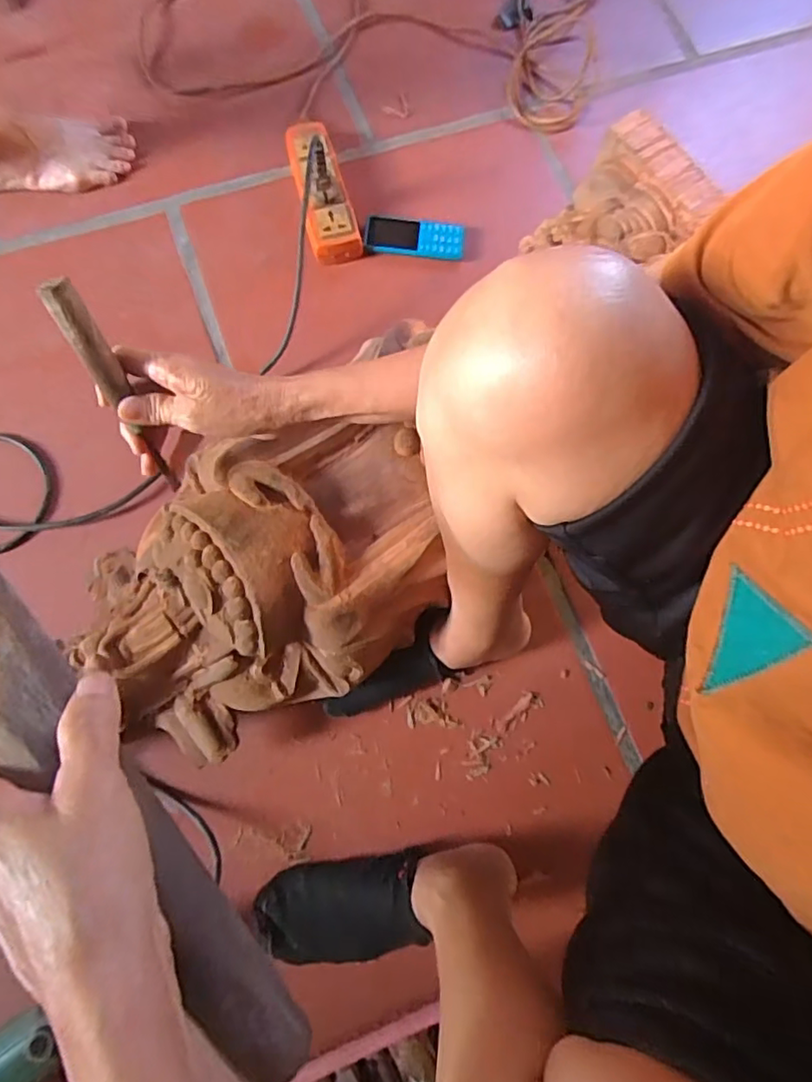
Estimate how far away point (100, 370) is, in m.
0.420
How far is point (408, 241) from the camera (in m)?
0.746
